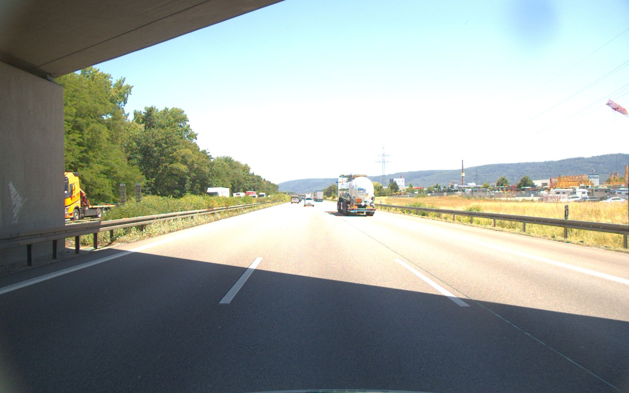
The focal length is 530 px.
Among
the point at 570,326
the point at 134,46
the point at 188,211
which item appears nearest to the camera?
the point at 570,326

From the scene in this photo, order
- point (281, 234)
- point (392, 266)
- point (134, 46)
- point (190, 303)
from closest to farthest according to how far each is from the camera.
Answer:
point (190, 303) < point (392, 266) < point (134, 46) < point (281, 234)

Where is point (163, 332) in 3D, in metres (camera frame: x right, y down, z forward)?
(-1.73, 1.48, 5.86)

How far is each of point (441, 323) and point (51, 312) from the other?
16.4 ft

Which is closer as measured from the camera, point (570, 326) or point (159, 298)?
point (570, 326)

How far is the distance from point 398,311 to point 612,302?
3427 mm

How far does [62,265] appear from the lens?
37.0 feet

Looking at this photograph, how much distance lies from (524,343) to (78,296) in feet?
20.5

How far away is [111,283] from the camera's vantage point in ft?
29.9

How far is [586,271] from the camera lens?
11.3m

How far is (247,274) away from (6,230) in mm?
6402

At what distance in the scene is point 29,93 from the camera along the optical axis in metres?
13.6

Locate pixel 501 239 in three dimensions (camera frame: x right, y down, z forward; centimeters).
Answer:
(679, 164, 1973)

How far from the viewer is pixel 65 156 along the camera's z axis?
15551 millimetres

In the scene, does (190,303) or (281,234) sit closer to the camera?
(190,303)

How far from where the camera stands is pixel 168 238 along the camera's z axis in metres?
18.9

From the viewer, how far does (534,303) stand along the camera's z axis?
25.8ft

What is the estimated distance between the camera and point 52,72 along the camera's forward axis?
14988 mm

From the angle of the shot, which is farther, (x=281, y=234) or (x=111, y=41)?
(x=281, y=234)

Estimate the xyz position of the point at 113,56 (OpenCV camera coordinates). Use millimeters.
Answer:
(-5217, -3303, 13377)

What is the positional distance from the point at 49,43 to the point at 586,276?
12.6 metres

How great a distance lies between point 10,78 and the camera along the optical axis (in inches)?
501

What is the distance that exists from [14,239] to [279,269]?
5.71 meters
